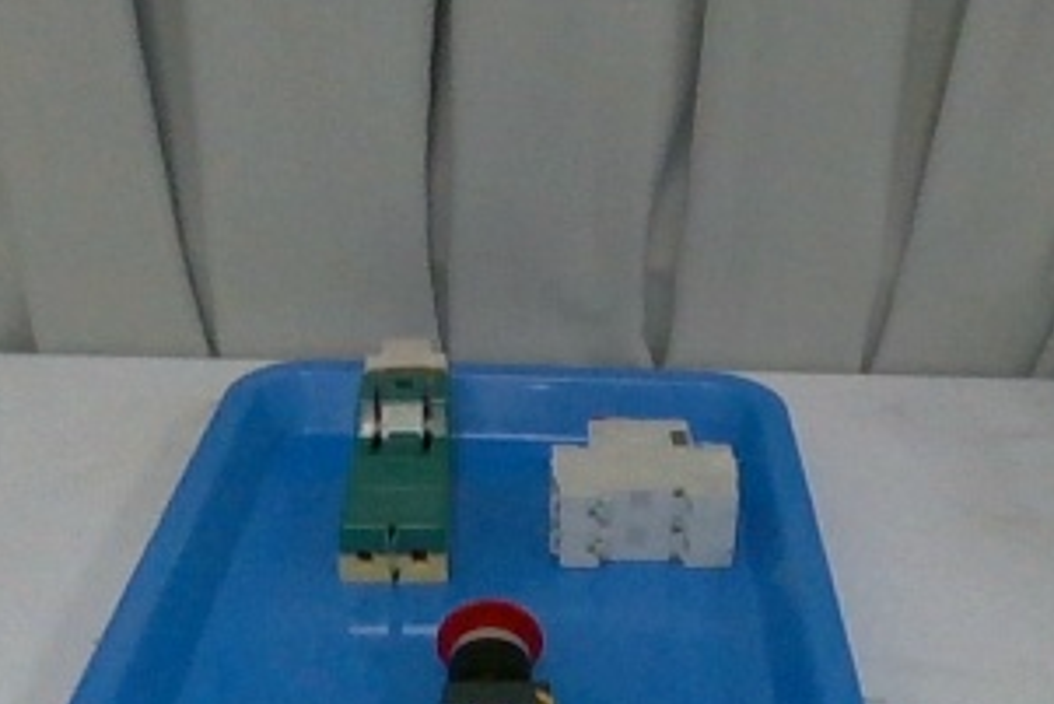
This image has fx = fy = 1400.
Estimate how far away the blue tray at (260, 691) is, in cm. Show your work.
Actual size ≈ 26.4 cm
Edge pixels: (115, 611), (843, 636)
Size in the image = √((843 - 115)² + (636 - 611)²) = 728 px
Distance = focal length · actual size / size in the image = 1400 · 26.4 / 728 = 50.8 cm
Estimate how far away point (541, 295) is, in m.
0.72
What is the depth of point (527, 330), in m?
0.73
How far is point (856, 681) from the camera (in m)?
0.48
